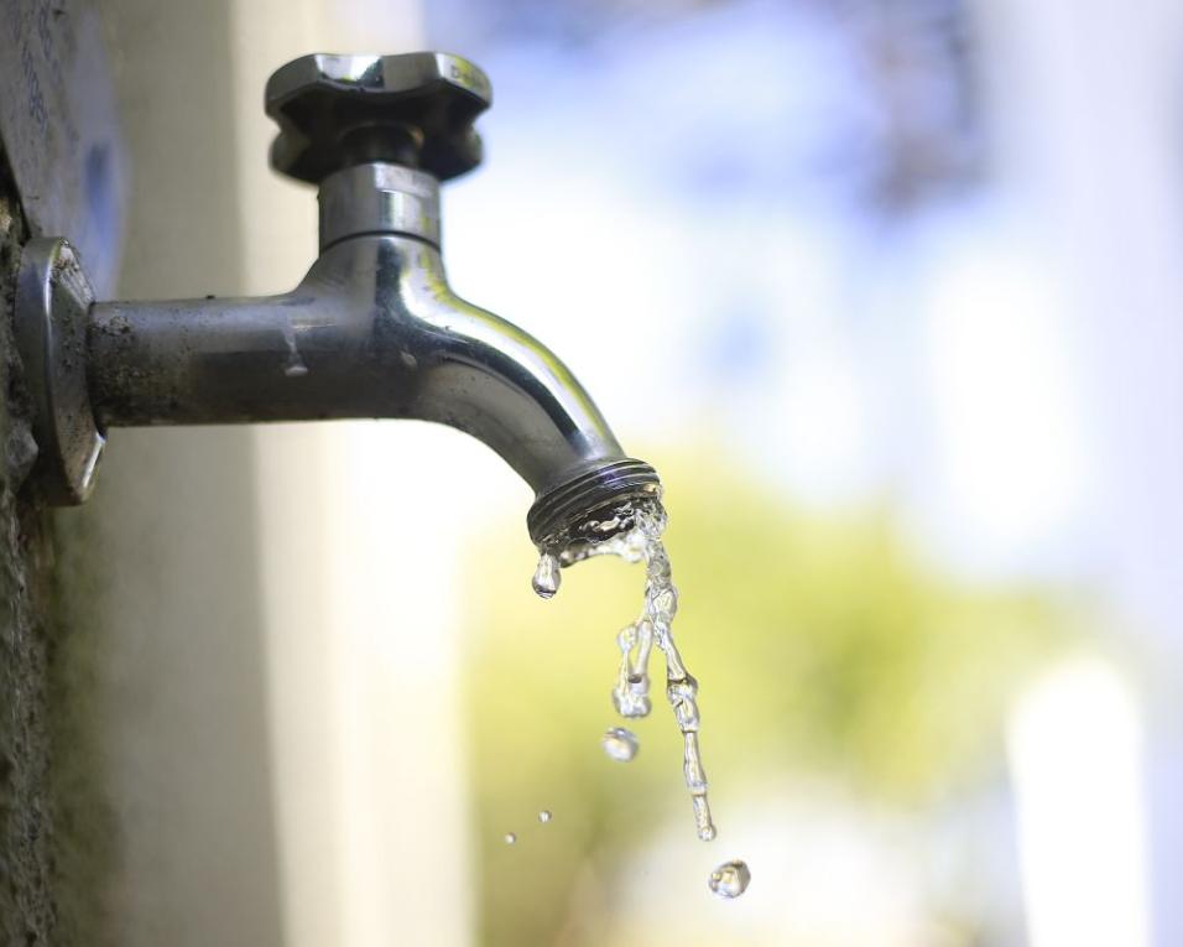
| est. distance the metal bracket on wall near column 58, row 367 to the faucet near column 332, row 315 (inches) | 2.1 |
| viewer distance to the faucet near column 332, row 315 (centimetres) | 37.2 |
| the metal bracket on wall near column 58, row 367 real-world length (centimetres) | 5.1 |
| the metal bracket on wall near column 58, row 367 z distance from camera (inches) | 13.9 |
